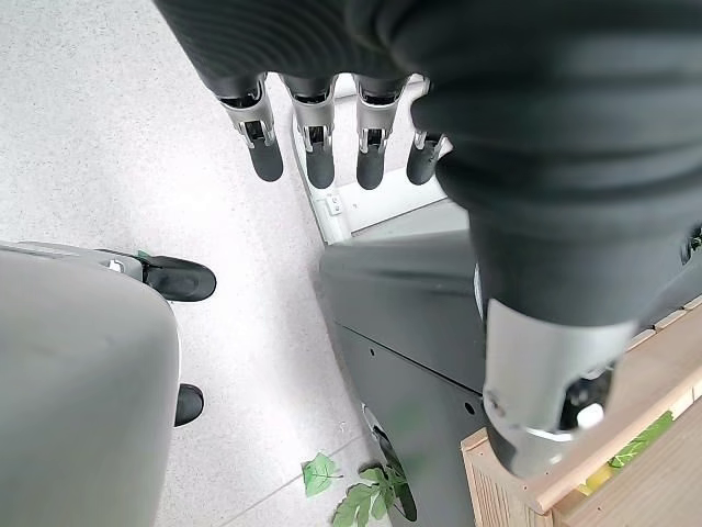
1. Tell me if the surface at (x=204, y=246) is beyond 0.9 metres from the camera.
No.
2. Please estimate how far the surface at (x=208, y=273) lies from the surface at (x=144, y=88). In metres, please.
0.319 metres.
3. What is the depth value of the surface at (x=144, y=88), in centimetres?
56.5 centimetres.
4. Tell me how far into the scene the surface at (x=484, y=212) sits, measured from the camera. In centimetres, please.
6.1 centimetres.
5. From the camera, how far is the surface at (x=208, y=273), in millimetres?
595 millimetres.
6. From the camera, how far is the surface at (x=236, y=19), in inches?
2.7 inches.
